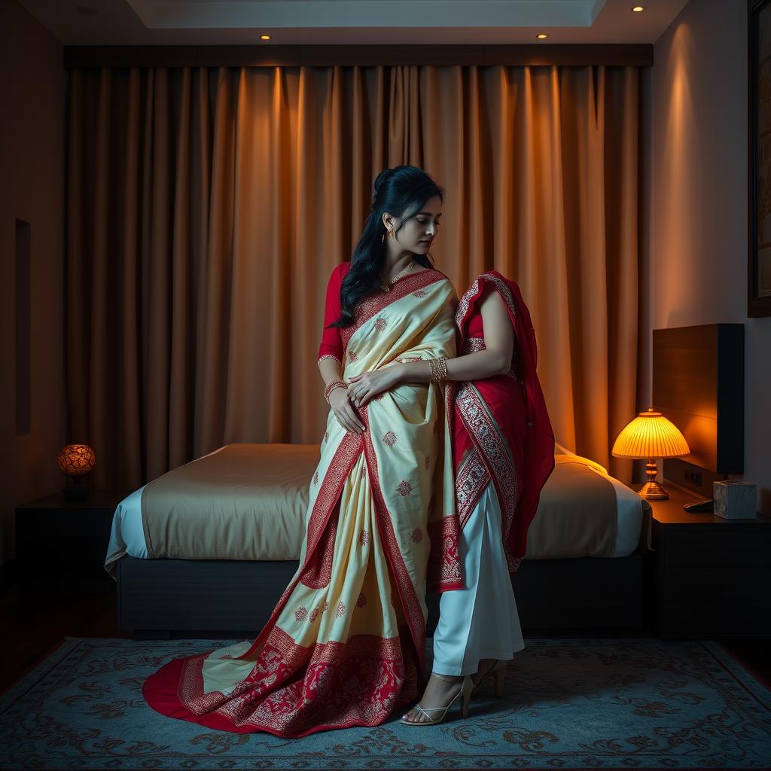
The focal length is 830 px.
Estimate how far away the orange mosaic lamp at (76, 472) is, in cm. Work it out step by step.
Opposite edges: (76, 443), (76, 501)
True size parallel to the image plane ≈ 26.0 cm
Apparent size = 501 − 443 = 58 px
Depth = focal length × true size ÷ apparent size = 830 × 26.0 ÷ 58 = 372.1 cm
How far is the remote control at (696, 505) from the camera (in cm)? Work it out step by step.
Opposite edges: (683, 507), (713, 505)
True size parallel to the image plane ≈ 11.1 cm
Apparent size = √((713 − 683)² + (507 − 505)²) = 30 px
Depth = focal length × true size ÷ apparent size = 830 × 11.1 ÷ 30 = 307.1 cm
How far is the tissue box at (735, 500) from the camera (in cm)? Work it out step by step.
Opposite edges: (713, 500), (757, 500)
True size parallel to the image plane ≈ 15.4 cm
Apparent size = 757 − 713 = 44 px
Depth = focal length × true size ÷ apparent size = 830 × 15.4 ÷ 44 = 290.5 cm
